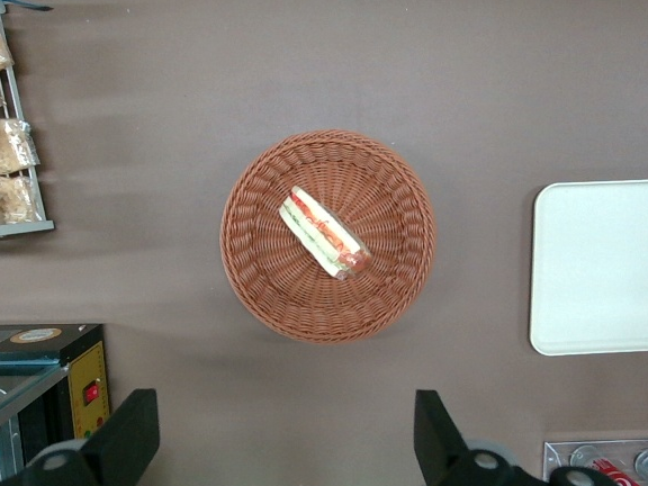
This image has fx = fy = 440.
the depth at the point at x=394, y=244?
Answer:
0.604m
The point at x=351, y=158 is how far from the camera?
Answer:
0.584m
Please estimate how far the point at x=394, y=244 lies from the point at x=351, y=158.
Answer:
0.132m
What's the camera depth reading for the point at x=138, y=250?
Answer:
0.619m
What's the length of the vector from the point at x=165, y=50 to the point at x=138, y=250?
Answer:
0.274m
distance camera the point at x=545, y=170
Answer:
0.618m
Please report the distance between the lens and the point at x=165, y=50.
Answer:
0.584m
